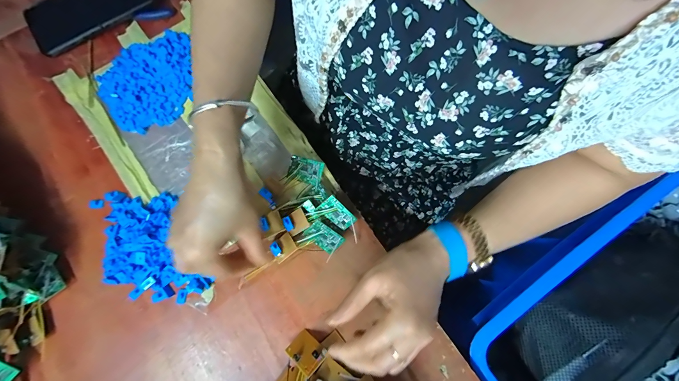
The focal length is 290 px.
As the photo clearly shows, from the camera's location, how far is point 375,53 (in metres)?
0.23

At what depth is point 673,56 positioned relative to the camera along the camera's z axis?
0.544 feet

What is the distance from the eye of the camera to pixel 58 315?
0.34 meters

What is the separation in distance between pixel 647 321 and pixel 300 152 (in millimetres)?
454

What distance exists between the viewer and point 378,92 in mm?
249

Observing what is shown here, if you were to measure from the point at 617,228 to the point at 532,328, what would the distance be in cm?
17.1

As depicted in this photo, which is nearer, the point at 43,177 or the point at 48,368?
the point at 48,368

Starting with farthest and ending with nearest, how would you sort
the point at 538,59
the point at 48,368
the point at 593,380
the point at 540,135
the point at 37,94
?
the point at 37,94, the point at 593,380, the point at 48,368, the point at 540,135, the point at 538,59

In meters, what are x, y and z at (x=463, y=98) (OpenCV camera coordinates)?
(0.095, -0.070, 0.223)

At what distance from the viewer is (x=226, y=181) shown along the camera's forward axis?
24.4cm

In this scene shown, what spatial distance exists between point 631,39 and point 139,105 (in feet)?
1.58

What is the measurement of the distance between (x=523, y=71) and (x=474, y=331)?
337 millimetres

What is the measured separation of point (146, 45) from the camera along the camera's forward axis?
1.309 feet

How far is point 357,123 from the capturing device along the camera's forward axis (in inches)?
14.94

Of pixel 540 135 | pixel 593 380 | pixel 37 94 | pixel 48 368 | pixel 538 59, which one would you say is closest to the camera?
pixel 538 59

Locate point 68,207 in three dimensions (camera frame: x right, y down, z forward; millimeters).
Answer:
(-344, 22, 371)

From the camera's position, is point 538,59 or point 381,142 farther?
point 381,142

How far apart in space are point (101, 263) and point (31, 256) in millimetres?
78

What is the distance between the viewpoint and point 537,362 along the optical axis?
404 millimetres

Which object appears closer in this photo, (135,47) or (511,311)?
(511,311)

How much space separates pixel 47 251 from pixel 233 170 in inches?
11.69

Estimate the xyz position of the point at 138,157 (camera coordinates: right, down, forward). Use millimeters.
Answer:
(-263, -44, 381)

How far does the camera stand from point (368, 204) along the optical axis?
0.44m
